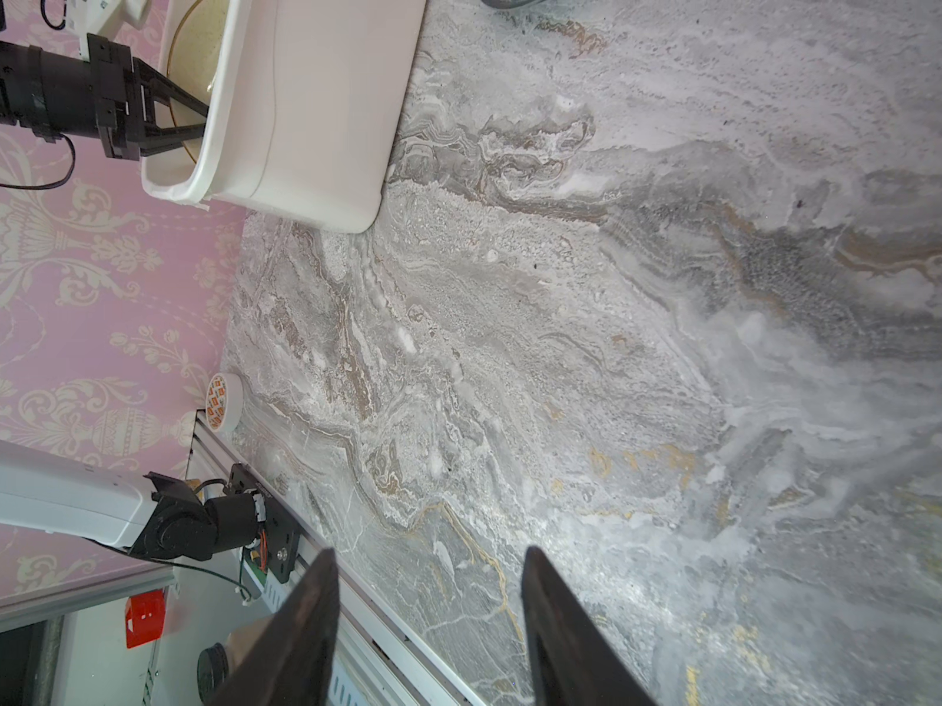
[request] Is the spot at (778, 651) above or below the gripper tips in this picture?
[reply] below
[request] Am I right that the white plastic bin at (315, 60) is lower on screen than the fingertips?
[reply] no
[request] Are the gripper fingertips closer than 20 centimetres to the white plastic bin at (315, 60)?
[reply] no
